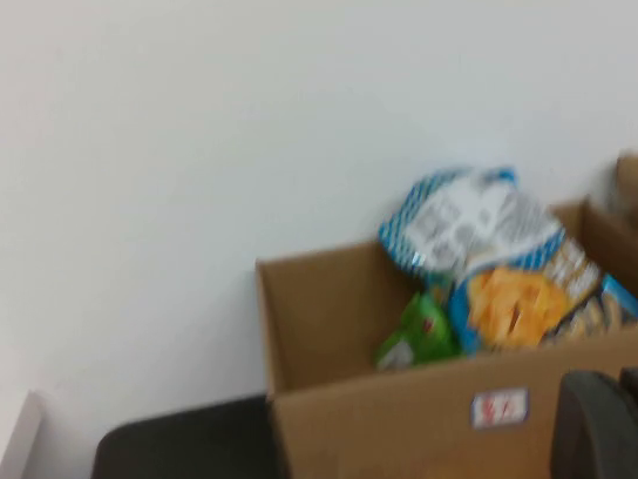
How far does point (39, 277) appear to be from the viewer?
0.615 meters

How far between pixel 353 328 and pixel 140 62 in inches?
11.83

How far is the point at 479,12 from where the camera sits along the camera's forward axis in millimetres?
589

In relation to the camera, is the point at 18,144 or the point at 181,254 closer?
the point at 18,144

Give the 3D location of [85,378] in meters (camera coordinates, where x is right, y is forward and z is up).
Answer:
(-0.216, 0.663, -0.129)

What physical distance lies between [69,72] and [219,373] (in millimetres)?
307

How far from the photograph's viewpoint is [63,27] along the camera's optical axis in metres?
0.540

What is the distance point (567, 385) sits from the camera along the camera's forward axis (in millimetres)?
108

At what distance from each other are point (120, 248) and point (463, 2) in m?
0.356

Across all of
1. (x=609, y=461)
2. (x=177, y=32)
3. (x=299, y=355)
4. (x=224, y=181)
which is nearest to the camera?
(x=609, y=461)

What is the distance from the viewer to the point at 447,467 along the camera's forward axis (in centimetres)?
46.8

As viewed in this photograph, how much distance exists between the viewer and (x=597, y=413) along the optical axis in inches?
3.70

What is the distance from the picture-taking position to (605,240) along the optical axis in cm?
61.2

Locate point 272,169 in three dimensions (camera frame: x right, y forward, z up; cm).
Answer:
(-4.0, 61.2, 6.0)

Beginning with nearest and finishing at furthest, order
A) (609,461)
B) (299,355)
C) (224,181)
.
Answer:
1. (609,461)
2. (224,181)
3. (299,355)

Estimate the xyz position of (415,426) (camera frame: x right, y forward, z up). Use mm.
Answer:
(62, 451, -119)

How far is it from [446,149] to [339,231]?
121 mm

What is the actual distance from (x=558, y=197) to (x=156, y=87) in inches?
15.01

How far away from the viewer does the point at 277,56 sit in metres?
0.575

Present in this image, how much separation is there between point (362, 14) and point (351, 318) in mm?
271

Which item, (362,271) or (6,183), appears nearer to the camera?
(6,183)

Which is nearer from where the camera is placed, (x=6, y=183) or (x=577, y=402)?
(x=577, y=402)

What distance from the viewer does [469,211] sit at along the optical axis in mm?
590
